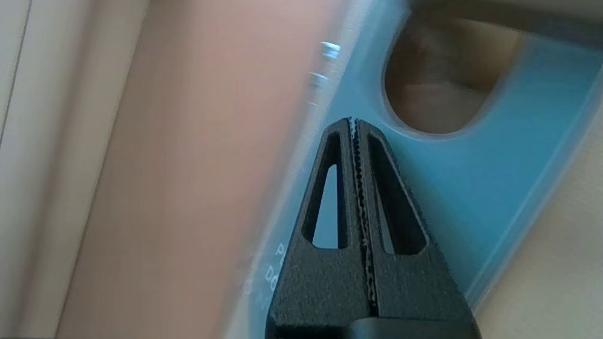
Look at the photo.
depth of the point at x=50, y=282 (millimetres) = 486
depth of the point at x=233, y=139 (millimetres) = 299
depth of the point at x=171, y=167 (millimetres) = 363
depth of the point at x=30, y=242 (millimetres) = 433
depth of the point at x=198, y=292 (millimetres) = 325
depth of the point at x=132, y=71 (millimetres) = 435
